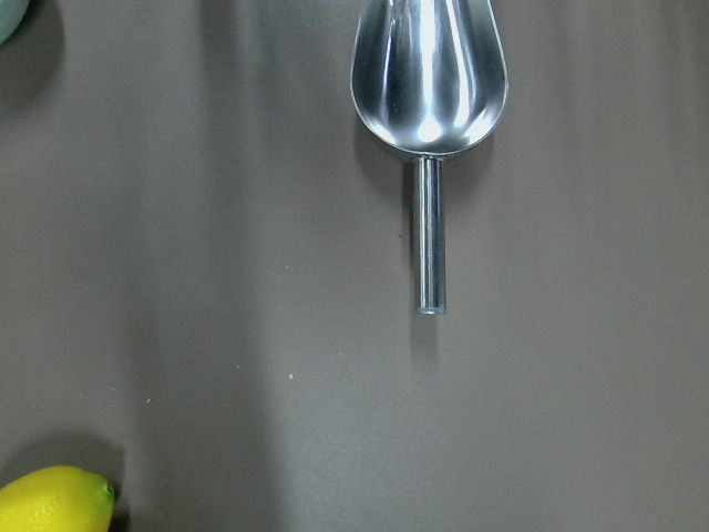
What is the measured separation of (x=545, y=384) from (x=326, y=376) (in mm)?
154

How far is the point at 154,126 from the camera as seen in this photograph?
0.346 m

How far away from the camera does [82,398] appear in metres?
0.345

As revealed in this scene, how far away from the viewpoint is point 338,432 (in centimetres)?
35.3

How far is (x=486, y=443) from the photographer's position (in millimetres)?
358

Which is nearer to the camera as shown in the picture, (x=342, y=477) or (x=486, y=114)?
(x=486, y=114)

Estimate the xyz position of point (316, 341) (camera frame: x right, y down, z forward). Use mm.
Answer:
(-27, 53, 352)

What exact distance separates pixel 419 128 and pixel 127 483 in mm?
307

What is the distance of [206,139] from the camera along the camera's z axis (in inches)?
13.68

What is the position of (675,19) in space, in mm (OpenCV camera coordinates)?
(227, -174, 361)

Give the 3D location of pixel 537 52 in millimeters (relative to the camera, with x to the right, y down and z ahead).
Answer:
(127, -148, 357)

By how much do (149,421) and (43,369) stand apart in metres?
0.078

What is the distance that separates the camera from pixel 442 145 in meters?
0.318

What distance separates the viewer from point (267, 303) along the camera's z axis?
35.0 cm

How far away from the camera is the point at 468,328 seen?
357 mm

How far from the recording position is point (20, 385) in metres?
0.343

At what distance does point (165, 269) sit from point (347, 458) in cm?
17.9

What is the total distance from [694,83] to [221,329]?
0.375 m

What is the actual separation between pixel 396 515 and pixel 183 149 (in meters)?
0.291

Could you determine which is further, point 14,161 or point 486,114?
point 14,161

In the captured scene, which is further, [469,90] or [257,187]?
[257,187]
